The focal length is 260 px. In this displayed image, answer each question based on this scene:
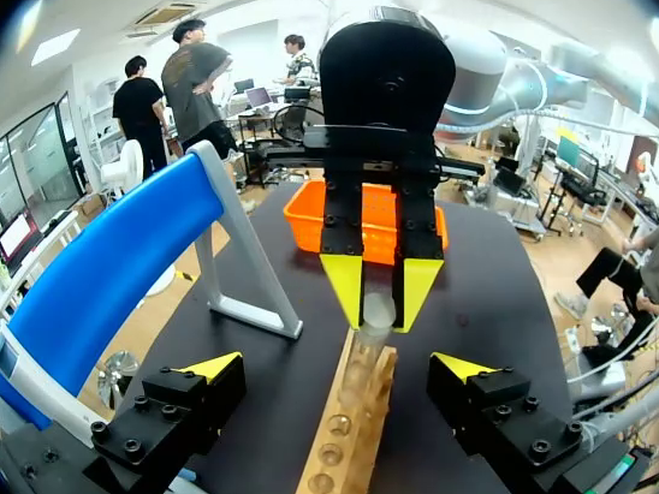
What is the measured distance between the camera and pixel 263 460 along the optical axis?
21.3 centimetres

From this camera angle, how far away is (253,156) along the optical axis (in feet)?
7.874

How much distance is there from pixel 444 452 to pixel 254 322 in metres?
0.324

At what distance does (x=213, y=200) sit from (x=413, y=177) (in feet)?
0.602

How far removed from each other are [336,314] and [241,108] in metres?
4.387

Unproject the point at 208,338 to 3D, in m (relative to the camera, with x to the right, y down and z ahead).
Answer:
(-0.190, 0.140, 0.349)

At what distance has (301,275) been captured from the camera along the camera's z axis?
0.452 metres

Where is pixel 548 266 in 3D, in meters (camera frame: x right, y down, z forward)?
(1.788, 0.121, 1.511)

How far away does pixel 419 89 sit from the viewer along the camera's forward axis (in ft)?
0.342

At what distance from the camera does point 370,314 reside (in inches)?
4.80

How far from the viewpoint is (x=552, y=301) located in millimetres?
1244

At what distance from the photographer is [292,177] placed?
2598mm

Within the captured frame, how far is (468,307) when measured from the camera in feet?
1.262

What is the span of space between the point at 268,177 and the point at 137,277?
2631 millimetres

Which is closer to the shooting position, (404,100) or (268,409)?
(404,100)

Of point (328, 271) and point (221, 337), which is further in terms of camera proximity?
point (221, 337)

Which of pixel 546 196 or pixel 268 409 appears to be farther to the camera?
pixel 546 196
